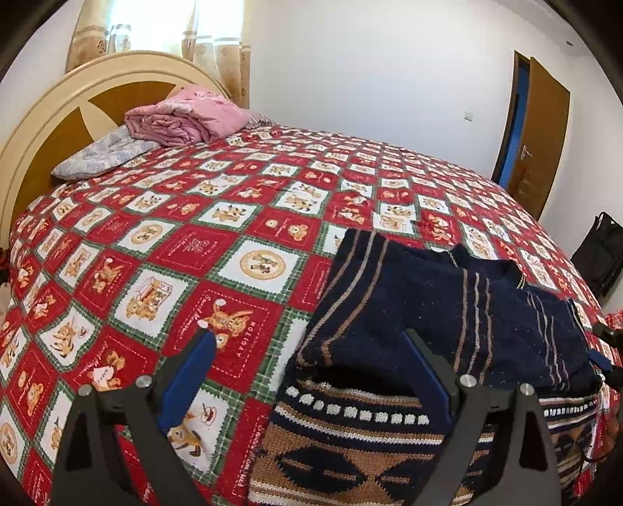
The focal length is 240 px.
the small navy knit sweater at (x=448, y=311) distance from lens ... 0.200 m.
line length the pink folded blanket at (x=183, y=117) to the spot at pixel (x=316, y=157) ... 0.600 m.
est. distance the spot at pixel (x=340, y=68) to the small navy knit sweater at (x=448, y=311) ... 2.180 m.
estimated depth of the spot at pixel (x=332, y=261) ... 0.294 m.
the spot at pixel (x=472, y=369) or the pink folded blanket at (x=183, y=117) in front ... The spot at pixel (x=472, y=369).
camera range to the spot at pixel (x=287, y=383) ... 0.158 m.
